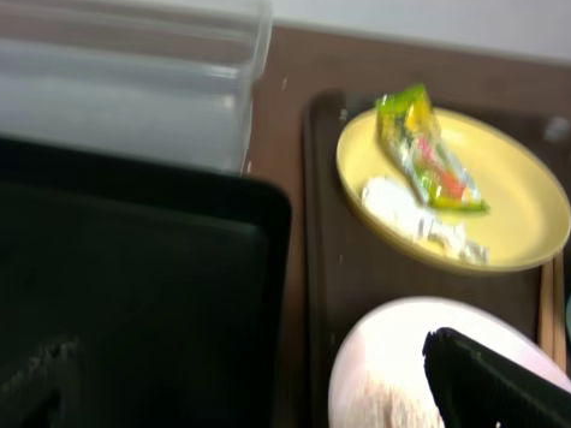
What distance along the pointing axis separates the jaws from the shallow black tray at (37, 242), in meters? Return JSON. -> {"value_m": 0.153}
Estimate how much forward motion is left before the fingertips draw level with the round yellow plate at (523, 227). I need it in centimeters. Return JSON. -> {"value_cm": 19.8}
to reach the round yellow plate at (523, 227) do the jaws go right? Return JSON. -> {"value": true}
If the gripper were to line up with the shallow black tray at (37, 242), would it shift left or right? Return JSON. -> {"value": "left"}
